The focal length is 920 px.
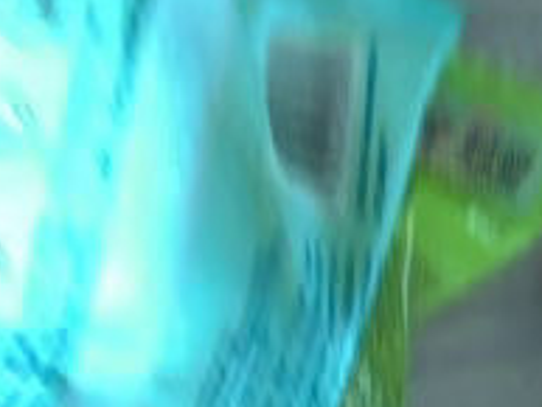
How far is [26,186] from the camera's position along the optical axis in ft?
0.487

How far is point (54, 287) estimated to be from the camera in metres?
0.153

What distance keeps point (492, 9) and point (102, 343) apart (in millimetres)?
107

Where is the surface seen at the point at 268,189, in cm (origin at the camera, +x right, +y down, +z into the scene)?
(0.0, -0.2, 14.9)

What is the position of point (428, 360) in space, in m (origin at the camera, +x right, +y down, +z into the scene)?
(0.037, 0.036, 0.211)

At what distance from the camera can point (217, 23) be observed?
0.477ft

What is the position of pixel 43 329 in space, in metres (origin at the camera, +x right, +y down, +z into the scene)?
(-0.037, 0.021, 0.154)

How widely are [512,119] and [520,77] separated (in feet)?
0.090

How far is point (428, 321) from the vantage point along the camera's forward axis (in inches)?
8.20

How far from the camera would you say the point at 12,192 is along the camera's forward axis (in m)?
0.148

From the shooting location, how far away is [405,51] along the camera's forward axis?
0.150 m

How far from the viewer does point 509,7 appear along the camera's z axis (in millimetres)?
195

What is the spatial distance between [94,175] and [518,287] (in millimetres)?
113

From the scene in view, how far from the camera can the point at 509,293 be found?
0.707ft

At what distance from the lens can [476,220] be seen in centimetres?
17.9

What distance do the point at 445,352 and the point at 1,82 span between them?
12.0 cm
